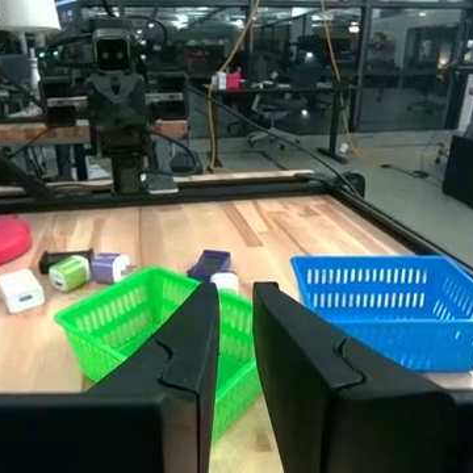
**Sideways, where's the blue tray @ (405,302) compared to the fingertips?
[A] 18.8 centimeters right
[B] 18.8 centimeters left**
A

**What's the straight-line gap from fingertip to the green tray @ (109,322)?
[A] 27.7 centimeters
[B] 14.5 centimeters**
A

